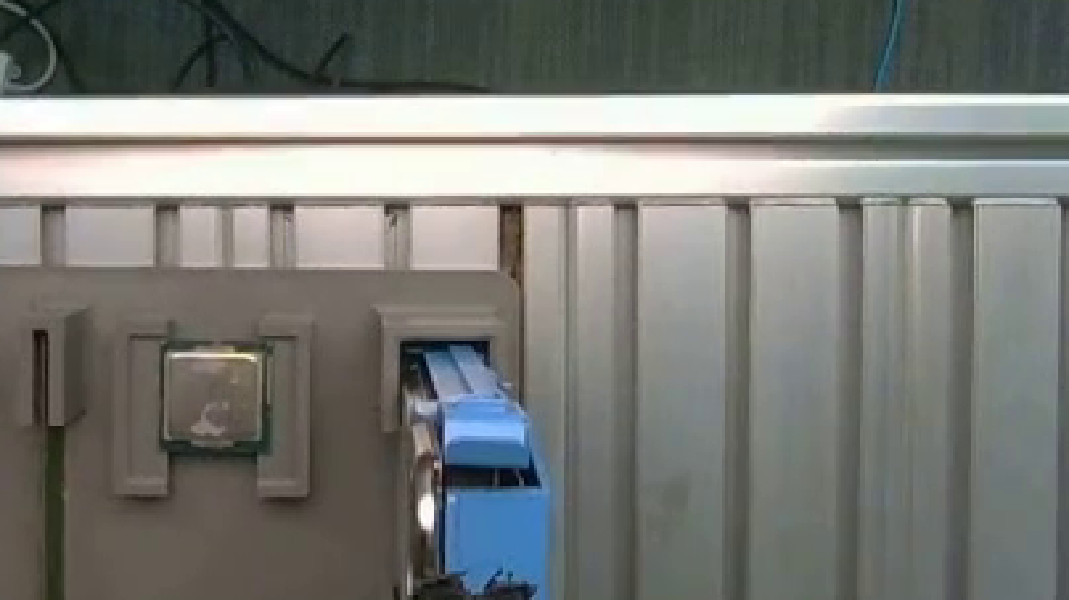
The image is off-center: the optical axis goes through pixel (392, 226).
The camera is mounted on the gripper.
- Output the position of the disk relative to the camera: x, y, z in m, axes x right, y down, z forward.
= [0.016, 0.044, 0.202]
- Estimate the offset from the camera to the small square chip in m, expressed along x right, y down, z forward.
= [-0.058, 0.056, 0.344]
